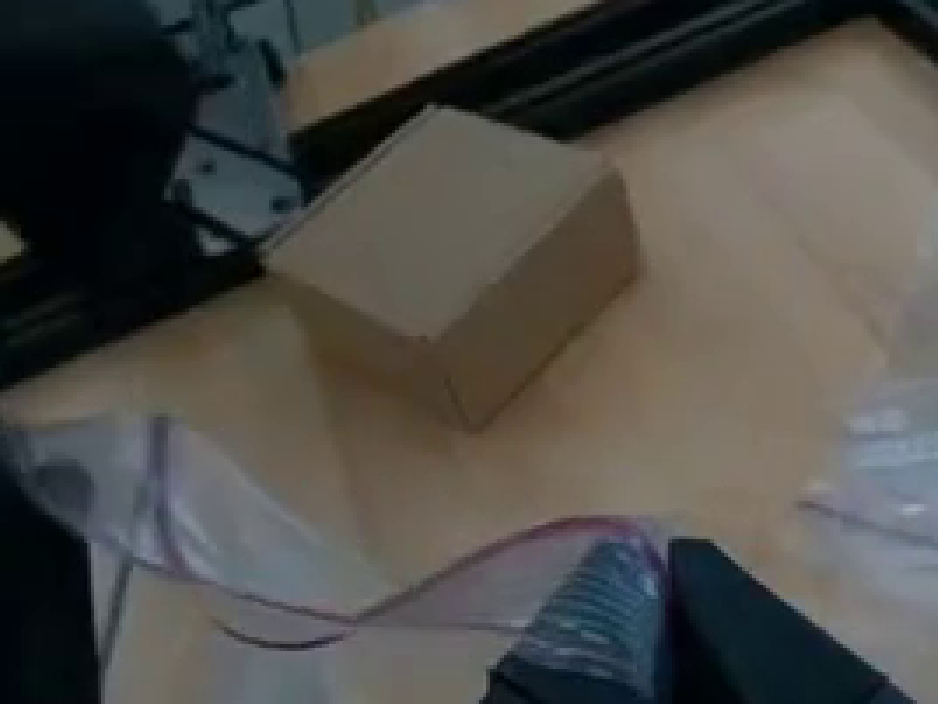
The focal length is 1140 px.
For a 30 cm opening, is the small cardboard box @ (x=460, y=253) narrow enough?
Yes.
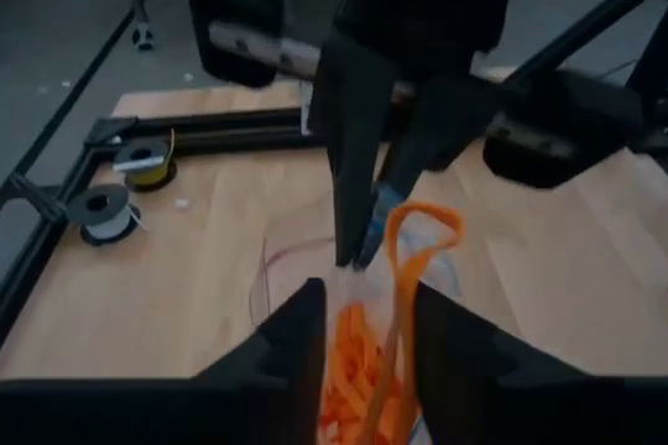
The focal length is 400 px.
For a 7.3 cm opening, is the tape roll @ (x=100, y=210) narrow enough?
Yes.
